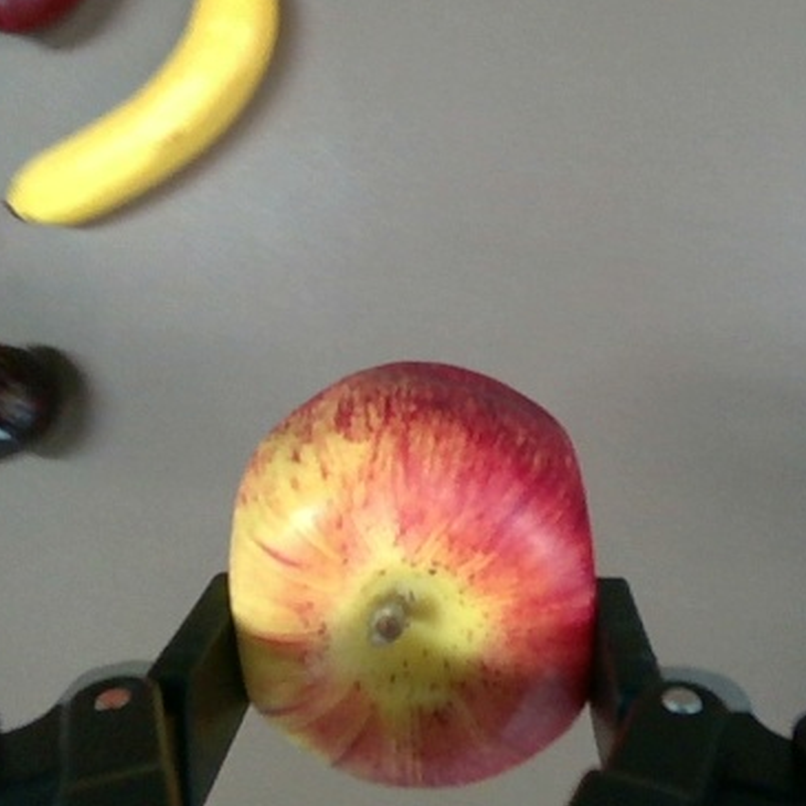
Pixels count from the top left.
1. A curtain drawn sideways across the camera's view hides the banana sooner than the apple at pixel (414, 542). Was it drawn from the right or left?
Left
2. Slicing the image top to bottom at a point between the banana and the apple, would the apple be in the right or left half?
Right
